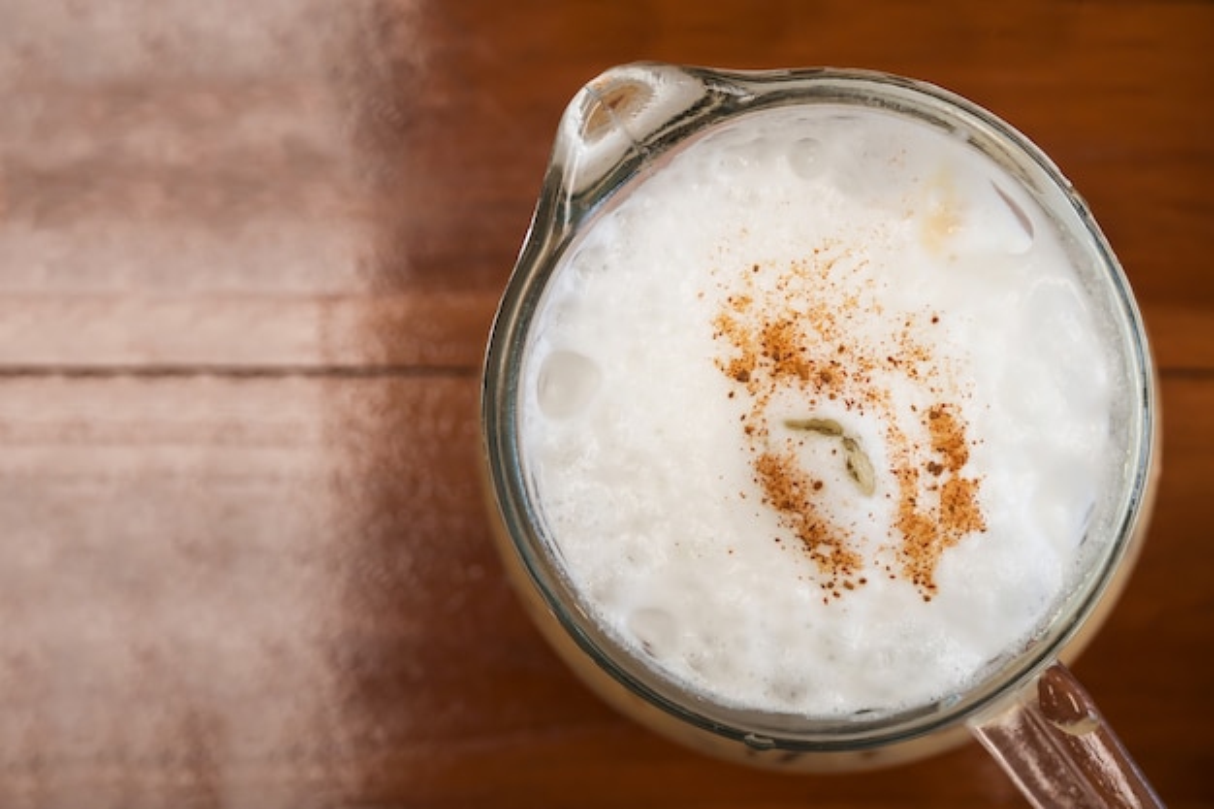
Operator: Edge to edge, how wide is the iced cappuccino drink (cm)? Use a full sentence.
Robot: For the iced cappuccino drink, the width is 8.3cm.
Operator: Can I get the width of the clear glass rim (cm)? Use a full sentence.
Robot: For the clear glass rim, the width is 8.4cm.
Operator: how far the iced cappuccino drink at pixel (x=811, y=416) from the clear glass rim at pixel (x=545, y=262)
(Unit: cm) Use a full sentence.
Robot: Measured point to point, the iced cappuccino drink at pixel (x=811, y=416) and the clear glass rim at pixel (x=545, y=262) are 3.9cm apart.
